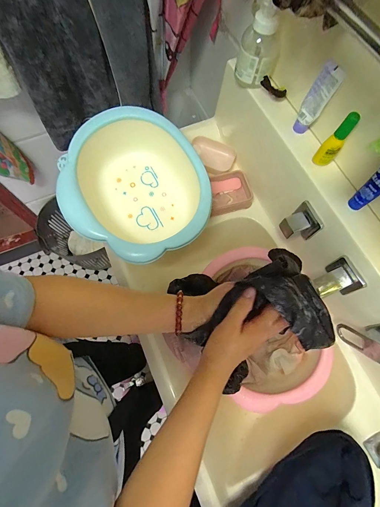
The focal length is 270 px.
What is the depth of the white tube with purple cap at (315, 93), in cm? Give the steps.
Edge pixels: (338, 66), (294, 132)
Actual size ~ 13.3 cm
Size in the image = sqrt((338 - 294)**2 + (132 - 66)**2) = 79 px
Distance from the camera = focal length * actual size / size in the image = 270 * 13.3 / 79 = 45.5 cm
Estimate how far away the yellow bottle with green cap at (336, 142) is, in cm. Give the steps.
Edge pixels: (356, 111), (317, 165)
Actual size ~ 10.7 cm
Size in the image = sqrt((356 - 317)**2 + (165 - 111)**2) = 67 px
Distance from the camera = focal length * actual size / size in the image = 270 * 10.7 / 67 = 43.1 cm
